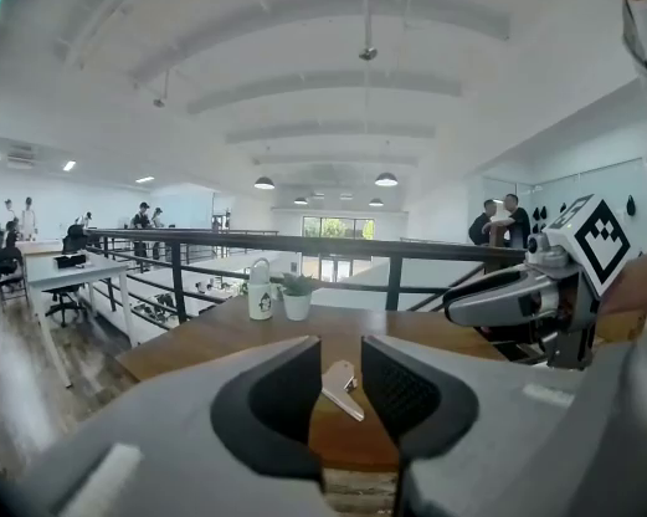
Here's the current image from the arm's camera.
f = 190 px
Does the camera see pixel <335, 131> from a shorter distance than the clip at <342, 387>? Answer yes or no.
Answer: No
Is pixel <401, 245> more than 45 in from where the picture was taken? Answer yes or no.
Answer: No
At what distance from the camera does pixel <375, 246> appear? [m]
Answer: ~0.831 m
